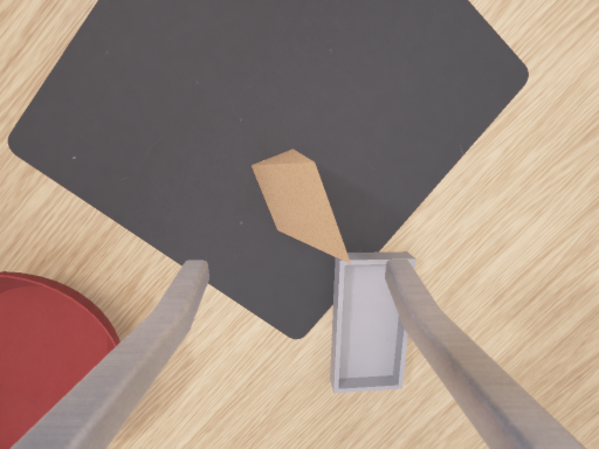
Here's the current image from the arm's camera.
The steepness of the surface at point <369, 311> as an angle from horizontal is 0 degrees.
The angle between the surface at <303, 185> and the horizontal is 73 degrees.
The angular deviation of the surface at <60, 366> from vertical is 90 degrees.
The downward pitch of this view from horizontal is 74 degrees.
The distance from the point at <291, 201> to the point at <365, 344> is 0.17 metres.
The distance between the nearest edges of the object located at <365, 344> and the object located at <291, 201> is 0.04 metres.
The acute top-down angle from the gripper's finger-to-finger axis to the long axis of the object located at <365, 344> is 89 degrees.
